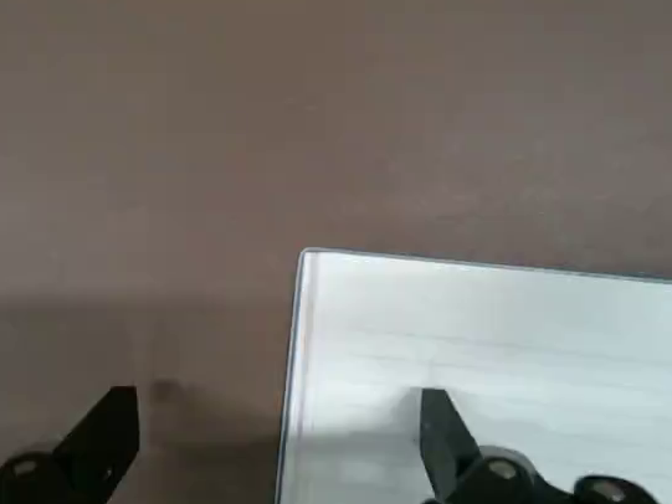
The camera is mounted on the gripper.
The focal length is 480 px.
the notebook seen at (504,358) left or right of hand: Right.
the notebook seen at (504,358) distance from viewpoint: 0.147 m.
